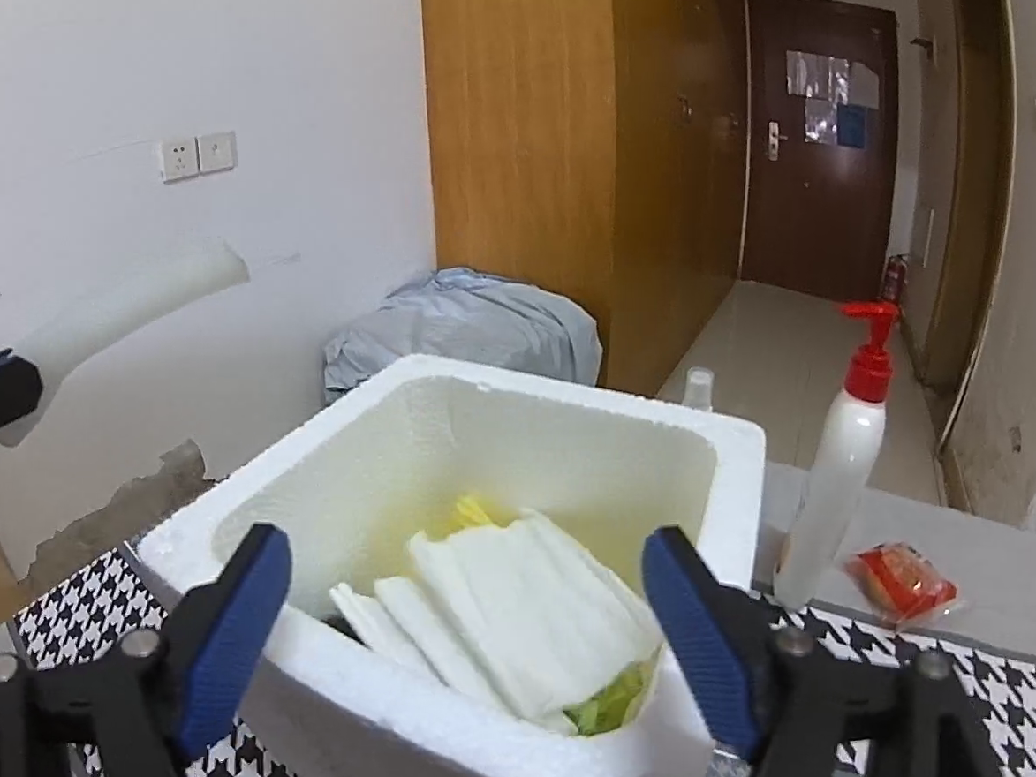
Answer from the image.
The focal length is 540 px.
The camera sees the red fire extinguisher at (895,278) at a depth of 100.4 inches.
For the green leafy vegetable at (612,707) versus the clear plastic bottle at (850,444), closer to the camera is the green leafy vegetable.
